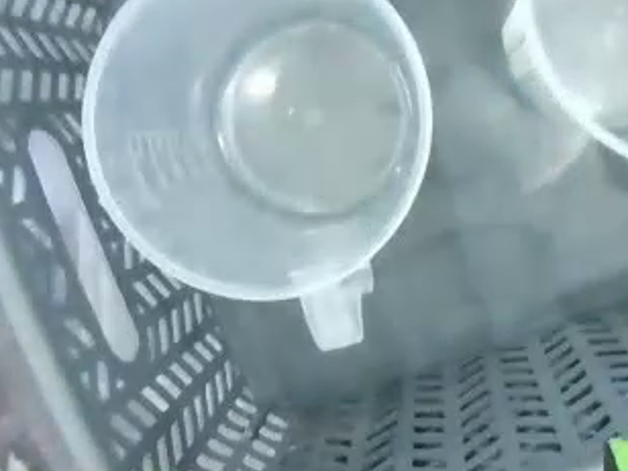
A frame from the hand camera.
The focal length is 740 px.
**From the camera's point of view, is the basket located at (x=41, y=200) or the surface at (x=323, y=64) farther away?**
surface at (x=323, y=64)

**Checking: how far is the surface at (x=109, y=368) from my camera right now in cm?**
22.9

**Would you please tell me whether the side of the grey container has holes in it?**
Yes, it does.

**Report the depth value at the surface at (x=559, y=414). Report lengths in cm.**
21.9

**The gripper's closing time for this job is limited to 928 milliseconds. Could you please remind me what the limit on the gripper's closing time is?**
928 milliseconds

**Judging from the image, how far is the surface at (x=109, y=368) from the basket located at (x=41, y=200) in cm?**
5.8

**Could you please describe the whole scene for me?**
The view looks down into a grey plastic basket with slotted sides. A translucent plastic cup with a handle sits inside it, and part of another translucent container shows at the upper right. A small patch of bright green is visible in the lower right corner.

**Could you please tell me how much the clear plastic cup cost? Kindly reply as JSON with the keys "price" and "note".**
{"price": null, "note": "The price can't be told from the photo."}

